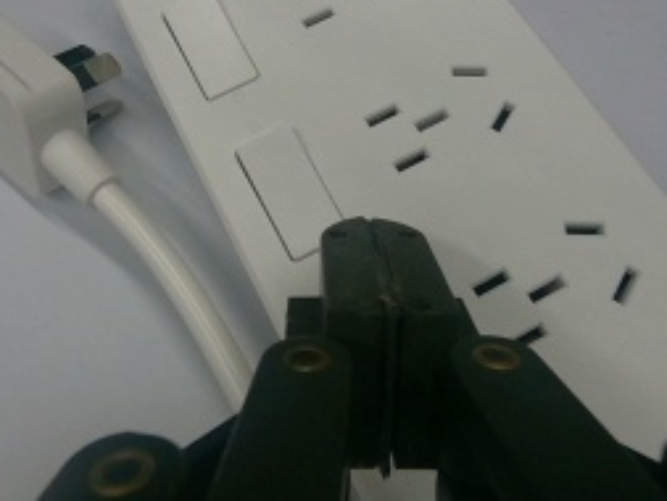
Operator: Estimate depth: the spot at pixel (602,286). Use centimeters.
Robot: 11.4 centimeters
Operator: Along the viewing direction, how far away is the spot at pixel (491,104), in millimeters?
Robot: 128 millimeters
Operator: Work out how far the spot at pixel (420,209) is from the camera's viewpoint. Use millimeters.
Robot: 120 millimeters
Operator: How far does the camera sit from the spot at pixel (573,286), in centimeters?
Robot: 11.4 centimeters
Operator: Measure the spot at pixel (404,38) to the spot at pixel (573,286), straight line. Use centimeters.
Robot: 6.8 centimeters
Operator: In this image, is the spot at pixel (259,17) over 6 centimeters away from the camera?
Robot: yes
